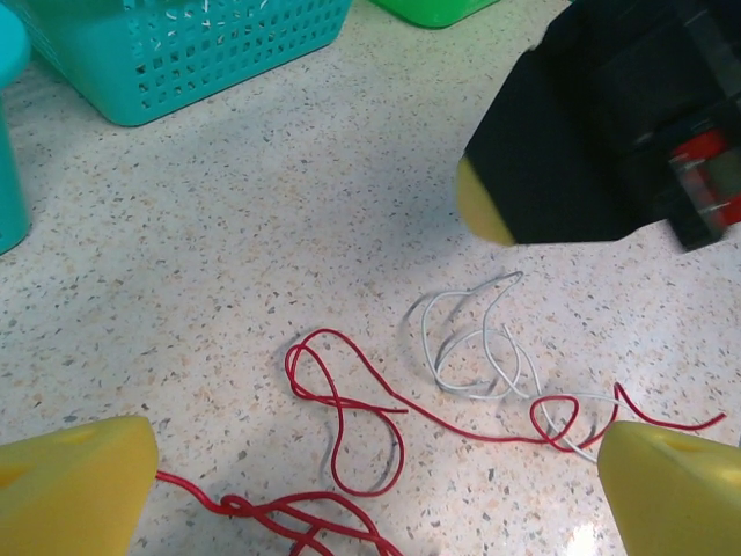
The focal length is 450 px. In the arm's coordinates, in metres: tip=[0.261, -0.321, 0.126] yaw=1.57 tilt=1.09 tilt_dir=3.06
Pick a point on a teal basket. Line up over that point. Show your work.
Teal basket: at (142, 58)
Going straight down, the gripper lands at: (332, 516)
Error right in the image ≈ -0.121 m
Error up in the image ≈ 0.208 m
Image right, in the arm's axes = (cos(yaw), sin(yaw)) = (cos(1.57), sin(1.57)) = (0.001, 1.000)
Image up, in the arm's axes = (-sin(yaw), cos(yaw)) = (-1.000, 0.001)
Move = error right × image right + error up × image up = -0.121 × (0.001, 1.000) + 0.208 × (-1.000, 0.001) = (-0.208, -0.121) m
Goal = tip + move = (0.261, -0.321) + (-0.208, -0.121) = (0.053, -0.442) m
Distance to move = √((-0.208)² + (-0.121)²) = 0.241 m
Already lined up (within 0.02 m)? 0.241 ≥ 0.02, so no
